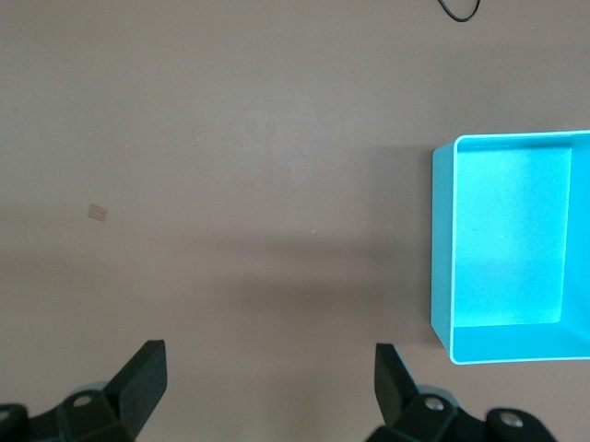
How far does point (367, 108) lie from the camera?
55.8cm

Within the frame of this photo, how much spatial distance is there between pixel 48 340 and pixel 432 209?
0.688m

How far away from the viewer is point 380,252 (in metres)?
0.588

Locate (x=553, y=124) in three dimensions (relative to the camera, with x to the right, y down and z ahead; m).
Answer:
(0.407, -0.155, 0.560)

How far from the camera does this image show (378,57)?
549mm

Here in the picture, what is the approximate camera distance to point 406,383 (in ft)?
0.380

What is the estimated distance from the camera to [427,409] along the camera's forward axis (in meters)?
0.102

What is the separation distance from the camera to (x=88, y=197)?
22.77 inches

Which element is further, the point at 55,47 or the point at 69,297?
the point at 69,297

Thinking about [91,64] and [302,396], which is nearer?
[91,64]

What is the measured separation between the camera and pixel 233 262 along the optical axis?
59.1 centimetres

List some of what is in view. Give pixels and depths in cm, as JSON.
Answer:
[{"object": "bin", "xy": [443, 249], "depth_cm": 52.5}]

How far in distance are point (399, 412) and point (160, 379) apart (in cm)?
9.3

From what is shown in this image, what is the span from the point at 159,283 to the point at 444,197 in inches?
18.54

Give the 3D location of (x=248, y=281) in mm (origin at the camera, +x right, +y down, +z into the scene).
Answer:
(-81, 98, 595)

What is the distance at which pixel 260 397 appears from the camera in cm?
62.2

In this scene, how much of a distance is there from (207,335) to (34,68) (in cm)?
50.8
